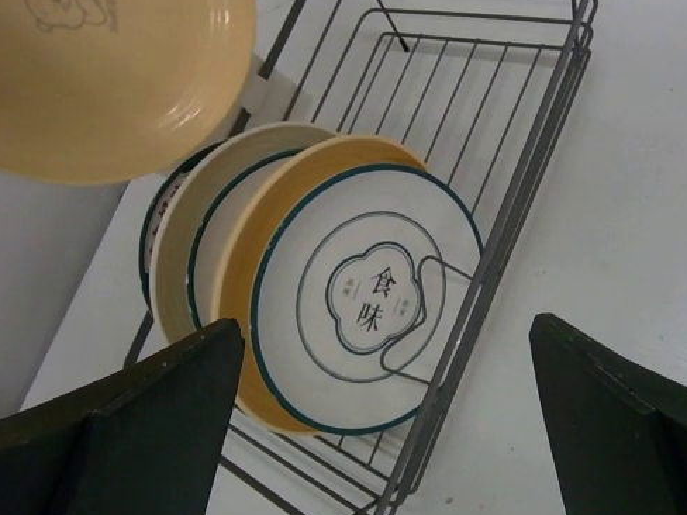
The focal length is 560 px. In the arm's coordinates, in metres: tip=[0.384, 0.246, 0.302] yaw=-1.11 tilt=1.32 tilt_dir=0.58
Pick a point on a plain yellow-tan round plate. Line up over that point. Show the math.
Plain yellow-tan round plate: at (103, 30)
Going straight down, the gripper lands at: (576, 429)
Error right in the picture ≈ -0.198 m
Error up in the picture ≈ 0.215 m
Picture right, in the arm's axes = (cos(yaw), sin(yaw)) = (cos(-1.11), sin(-1.11)) = (0.445, -0.896)
Picture up, in the arm's axes = (-sin(yaw), cos(yaw)) = (0.896, 0.445)
Move = error right × picture right + error up × picture up = -0.198 × (0.445, -0.896) + 0.215 × (0.896, 0.445) = (0.105, 0.273) m
New position = tip + move = (0.384, 0.246) + (0.105, 0.273) = (0.489, 0.519) m
Distance to move = √(0.105² + 0.273²) = 0.292 m
Lined up to begin with (within 0.02 m)? 0.292 ≥ 0.02, so no
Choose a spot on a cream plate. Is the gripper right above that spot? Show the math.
Cream plate: at (356, 304)
Going straight down, the gripper lands at: (576, 429)
Error right in the picture ≈ -0.112 m
Error up in the picture ≈ 0.076 m
Picture right, in the arm's axes = (cos(yaw), sin(yaw)) = (cos(-1.11), sin(-1.11)) = (0.445, -0.896)
Picture up, in the arm's axes = (-sin(yaw), cos(yaw)) = (0.896, 0.445)
Move = error right × picture right + error up × picture up = -0.112 × (0.445, -0.896) + 0.076 × (0.896, 0.445) = (0.018, 0.134) m
New position = tip + move = (0.384, 0.246) + (0.018, 0.134) = (0.402, 0.380) m
Distance to move = √(0.018² + 0.134²) = 0.135 m
Lined up (within 0.02 m)? 0.135 ≥ 0.02, so no
